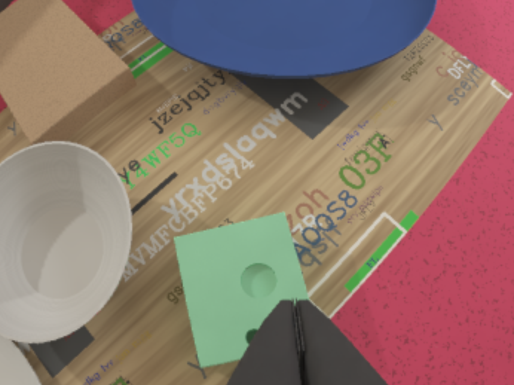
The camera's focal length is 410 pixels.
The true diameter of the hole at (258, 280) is 2.0 cm.
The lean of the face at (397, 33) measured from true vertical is 61°.
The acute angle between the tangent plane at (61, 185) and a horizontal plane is 43°.
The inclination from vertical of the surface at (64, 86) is 90°.
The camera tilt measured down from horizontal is 67°.
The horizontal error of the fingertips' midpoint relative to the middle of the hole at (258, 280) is 3.1 cm.
